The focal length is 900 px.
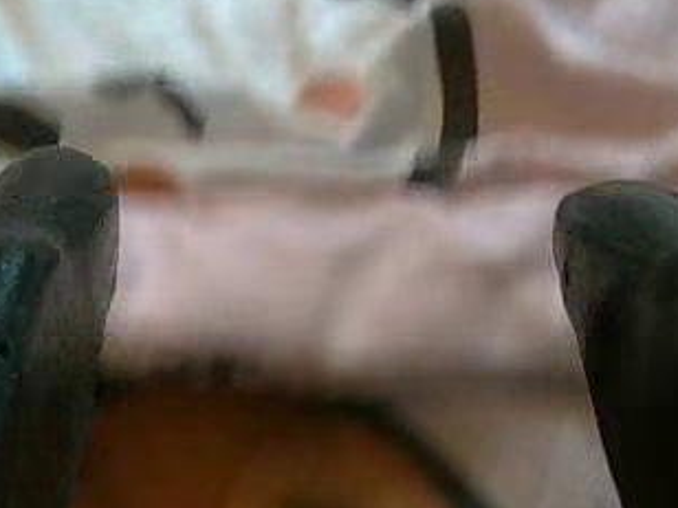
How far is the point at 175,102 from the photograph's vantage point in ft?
0.736

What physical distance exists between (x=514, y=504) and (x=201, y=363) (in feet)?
0.250

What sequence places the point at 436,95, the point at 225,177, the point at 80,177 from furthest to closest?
the point at 436,95, the point at 225,177, the point at 80,177

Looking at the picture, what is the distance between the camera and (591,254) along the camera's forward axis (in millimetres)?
96

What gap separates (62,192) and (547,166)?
0.163 metres

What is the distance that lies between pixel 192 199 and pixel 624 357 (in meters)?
0.131

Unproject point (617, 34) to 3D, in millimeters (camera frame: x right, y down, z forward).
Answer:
(79, -63, 253)

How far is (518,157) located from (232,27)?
9.1 centimetres

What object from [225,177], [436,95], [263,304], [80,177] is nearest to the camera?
[80,177]

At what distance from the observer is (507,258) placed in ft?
0.688

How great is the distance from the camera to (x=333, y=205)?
0.208 meters

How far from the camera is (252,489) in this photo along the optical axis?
188 millimetres

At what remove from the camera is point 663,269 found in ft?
0.257

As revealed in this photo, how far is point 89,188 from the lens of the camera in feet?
0.307

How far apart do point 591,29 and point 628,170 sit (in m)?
0.046

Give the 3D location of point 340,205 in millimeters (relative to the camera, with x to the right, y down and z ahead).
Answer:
(0, -12, 208)

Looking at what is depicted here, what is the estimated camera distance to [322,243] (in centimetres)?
19.9

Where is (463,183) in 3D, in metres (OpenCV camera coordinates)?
(0.030, -0.018, 0.222)

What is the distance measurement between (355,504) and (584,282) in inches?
4.31

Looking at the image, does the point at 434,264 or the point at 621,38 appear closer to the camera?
the point at 434,264

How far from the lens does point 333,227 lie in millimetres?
203

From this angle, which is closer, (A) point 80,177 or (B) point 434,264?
(A) point 80,177

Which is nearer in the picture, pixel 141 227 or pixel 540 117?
pixel 141 227
